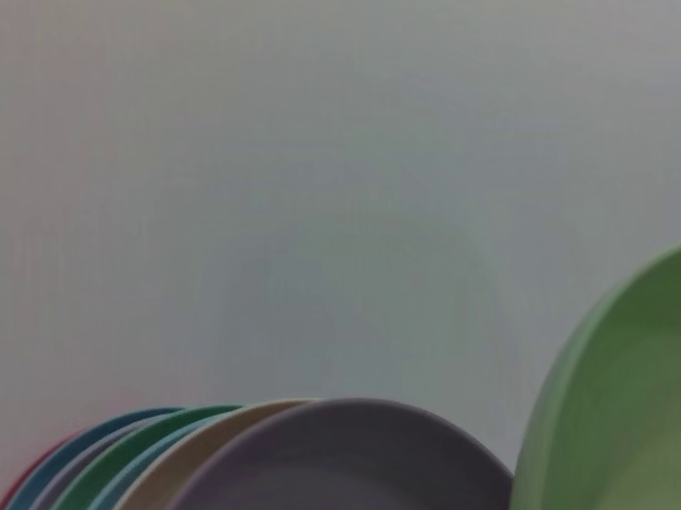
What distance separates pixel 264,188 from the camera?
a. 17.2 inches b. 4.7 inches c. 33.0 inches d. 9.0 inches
a
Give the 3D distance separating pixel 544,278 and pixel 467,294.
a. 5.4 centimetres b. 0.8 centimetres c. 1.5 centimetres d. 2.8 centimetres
a
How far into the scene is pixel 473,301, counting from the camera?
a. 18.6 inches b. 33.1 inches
a
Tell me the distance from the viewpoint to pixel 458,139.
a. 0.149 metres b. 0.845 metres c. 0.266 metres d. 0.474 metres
d
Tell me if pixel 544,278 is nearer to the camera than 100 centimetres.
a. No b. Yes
b
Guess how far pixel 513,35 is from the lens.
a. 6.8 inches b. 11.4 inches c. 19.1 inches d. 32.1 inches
c
